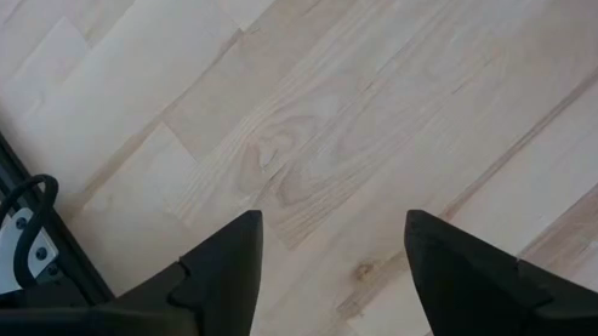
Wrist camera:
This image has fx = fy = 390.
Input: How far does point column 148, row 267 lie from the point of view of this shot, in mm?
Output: Roughly 295 mm
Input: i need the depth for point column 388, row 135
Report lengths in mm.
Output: Roughly 261 mm
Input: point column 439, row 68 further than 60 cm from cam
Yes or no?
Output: No
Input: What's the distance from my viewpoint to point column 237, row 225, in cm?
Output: Roughly 9.5 cm
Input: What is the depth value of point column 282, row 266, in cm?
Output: Roughly 27.1 cm
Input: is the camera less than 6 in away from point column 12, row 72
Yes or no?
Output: No
